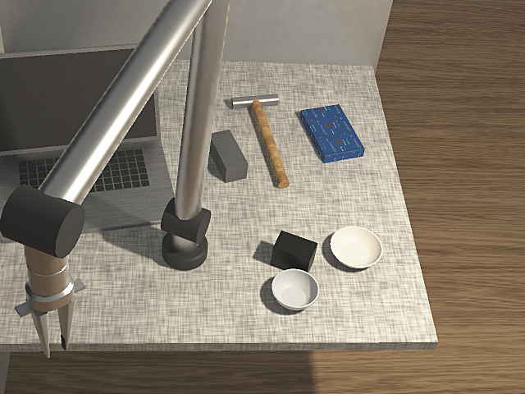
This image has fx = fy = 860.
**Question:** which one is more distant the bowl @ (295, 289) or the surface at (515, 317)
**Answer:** Looks like the surface at (515, 317).

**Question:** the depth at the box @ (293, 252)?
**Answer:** 1.68 metres.

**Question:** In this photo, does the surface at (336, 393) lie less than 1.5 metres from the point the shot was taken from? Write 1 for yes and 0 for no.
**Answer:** 0

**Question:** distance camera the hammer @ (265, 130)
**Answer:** I'd estimate 1.95 metres.

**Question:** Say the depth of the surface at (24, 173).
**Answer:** Approximately 1.81 metres.

